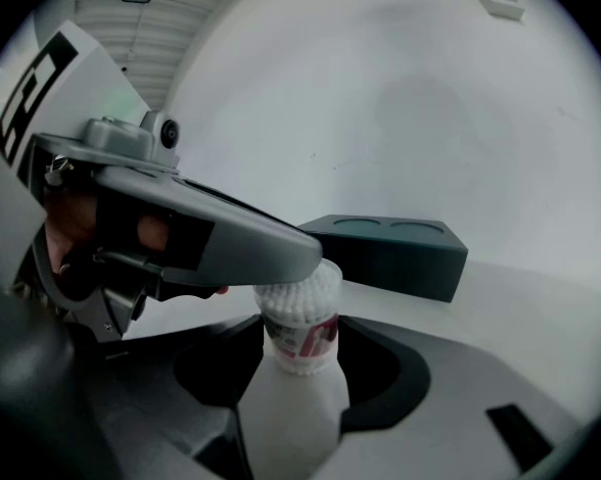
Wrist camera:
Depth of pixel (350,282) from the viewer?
21.3 cm
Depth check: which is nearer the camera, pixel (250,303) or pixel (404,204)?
Pixel (250,303)
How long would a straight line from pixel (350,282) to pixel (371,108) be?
33.0 cm
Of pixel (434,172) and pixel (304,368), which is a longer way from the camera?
Pixel (434,172)
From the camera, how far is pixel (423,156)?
21.2 cm
